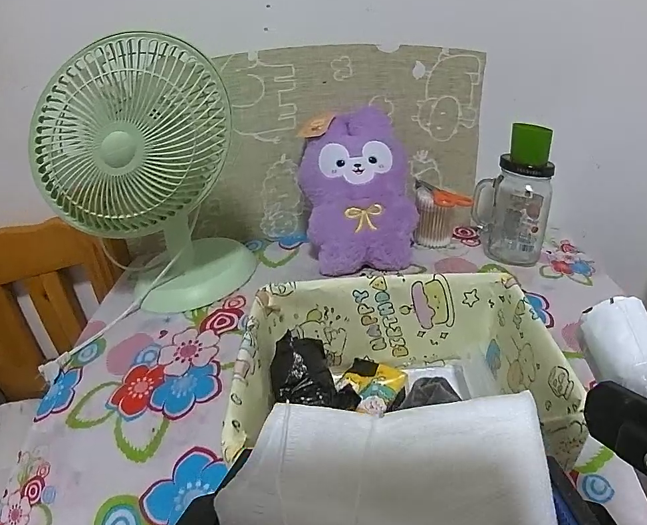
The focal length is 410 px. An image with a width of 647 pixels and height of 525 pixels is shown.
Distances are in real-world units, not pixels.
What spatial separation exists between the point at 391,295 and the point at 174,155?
0.242 metres

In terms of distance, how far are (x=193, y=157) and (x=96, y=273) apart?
1.144 feet

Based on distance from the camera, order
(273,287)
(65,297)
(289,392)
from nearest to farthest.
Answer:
(289,392), (273,287), (65,297)

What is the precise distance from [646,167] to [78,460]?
2.987 ft

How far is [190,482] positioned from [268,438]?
210 millimetres

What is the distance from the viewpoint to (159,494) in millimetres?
252

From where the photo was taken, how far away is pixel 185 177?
1.256 ft

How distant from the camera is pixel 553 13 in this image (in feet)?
1.513

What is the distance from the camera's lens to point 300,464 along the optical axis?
9.4 centimetres

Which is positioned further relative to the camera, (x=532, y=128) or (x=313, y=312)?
(x=532, y=128)

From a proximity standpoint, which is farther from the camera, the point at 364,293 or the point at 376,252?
the point at 376,252

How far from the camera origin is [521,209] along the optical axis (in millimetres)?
468

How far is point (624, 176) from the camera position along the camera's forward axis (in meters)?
0.572

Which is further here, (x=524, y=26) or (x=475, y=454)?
(x=524, y=26)

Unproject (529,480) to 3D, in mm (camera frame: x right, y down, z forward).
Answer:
(46, 49, 75)

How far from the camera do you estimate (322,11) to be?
1.589 feet

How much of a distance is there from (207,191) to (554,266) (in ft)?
1.467

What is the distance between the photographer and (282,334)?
31.2cm

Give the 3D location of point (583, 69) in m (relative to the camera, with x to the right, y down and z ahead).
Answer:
(0.378, -0.331, 0.498)

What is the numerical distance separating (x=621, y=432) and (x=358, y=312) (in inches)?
9.11

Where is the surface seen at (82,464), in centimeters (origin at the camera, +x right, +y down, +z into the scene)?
(-21.9, 15.6, 27.9)

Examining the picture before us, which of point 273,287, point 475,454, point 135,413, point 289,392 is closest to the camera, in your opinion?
point 475,454

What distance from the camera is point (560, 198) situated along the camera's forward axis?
0.600m
